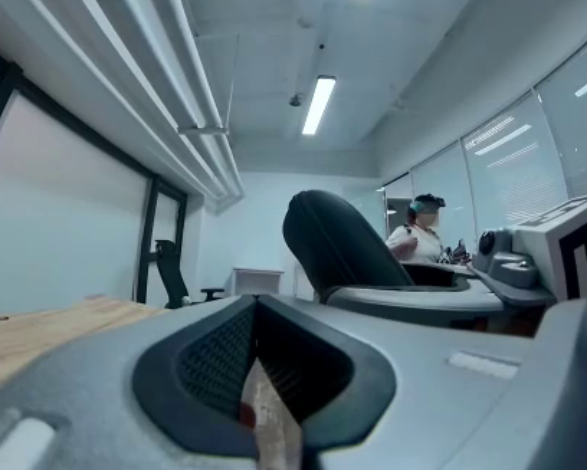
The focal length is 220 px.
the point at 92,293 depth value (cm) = 126.5
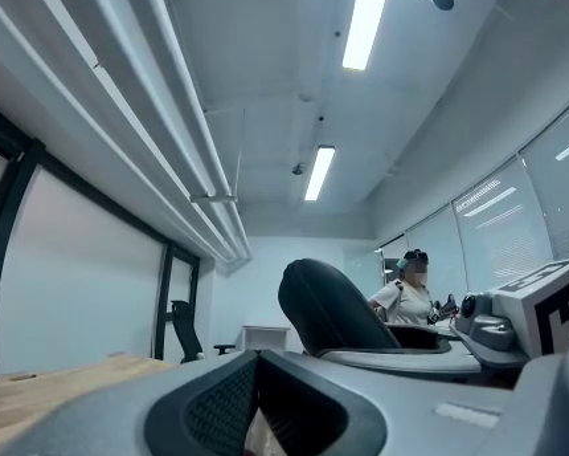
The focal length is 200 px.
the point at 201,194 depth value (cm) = 163.5
